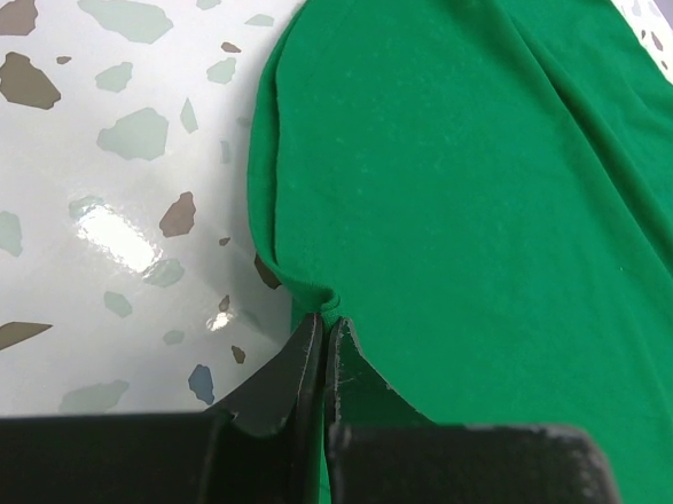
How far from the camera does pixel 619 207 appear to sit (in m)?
0.299

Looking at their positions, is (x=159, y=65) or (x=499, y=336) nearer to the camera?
(x=159, y=65)

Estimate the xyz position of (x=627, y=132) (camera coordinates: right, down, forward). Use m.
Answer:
(0.221, -0.091, 0.329)

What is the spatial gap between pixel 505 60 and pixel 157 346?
259 mm

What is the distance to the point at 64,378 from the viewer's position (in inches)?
6.17

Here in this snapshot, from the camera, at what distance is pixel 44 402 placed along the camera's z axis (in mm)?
153

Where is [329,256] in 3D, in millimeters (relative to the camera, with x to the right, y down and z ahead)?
(-3, 2, 206)

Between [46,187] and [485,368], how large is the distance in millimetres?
215

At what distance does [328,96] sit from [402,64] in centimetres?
5.5

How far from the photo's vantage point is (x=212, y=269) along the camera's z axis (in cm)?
18.6

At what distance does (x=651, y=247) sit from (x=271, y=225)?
273mm

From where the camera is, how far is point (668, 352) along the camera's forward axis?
0.991 feet

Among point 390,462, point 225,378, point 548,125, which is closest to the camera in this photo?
point 390,462

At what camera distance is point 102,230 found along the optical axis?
6.71 inches

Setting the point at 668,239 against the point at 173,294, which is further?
the point at 668,239

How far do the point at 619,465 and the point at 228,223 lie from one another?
269mm

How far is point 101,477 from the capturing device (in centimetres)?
3.1

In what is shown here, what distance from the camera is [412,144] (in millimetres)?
241

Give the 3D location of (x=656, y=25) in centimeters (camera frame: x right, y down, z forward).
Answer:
(29.9, -21.2, 40.2)

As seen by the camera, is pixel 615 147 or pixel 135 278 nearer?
pixel 135 278

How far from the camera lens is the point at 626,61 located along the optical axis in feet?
1.144

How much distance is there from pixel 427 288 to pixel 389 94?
106 millimetres

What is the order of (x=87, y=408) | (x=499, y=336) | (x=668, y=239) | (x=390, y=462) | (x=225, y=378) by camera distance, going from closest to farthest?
(x=390, y=462), (x=87, y=408), (x=225, y=378), (x=499, y=336), (x=668, y=239)
